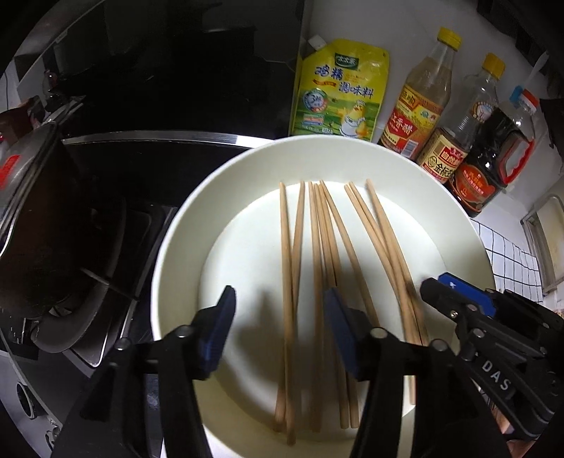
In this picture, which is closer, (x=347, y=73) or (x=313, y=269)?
(x=313, y=269)

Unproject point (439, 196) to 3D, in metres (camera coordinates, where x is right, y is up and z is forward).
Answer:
(0.169, 0.044, 0.184)

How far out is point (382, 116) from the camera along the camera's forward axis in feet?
0.884

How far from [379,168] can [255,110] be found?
6.91 inches

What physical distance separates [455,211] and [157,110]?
435 mm

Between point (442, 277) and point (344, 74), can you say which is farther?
point (344, 74)

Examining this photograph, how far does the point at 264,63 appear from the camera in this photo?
192mm

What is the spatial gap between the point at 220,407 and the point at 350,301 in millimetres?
133

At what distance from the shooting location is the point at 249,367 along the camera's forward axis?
0.142 m

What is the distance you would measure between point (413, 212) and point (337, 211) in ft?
0.325

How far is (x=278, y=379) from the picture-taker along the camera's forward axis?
0.138 meters

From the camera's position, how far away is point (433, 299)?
0.392ft

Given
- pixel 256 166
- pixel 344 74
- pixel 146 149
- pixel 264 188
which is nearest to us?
pixel 256 166

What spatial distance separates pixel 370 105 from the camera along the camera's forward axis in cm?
25.5

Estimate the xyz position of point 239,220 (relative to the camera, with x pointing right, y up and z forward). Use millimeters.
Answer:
(-40, 16, 202)

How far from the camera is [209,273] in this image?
0.176 meters

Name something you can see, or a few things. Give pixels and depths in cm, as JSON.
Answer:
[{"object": "white plate", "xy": [183, 211], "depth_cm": 13.8}, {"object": "black stove", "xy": [140, 158], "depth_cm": 28.0}]

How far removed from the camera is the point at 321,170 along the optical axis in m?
0.220
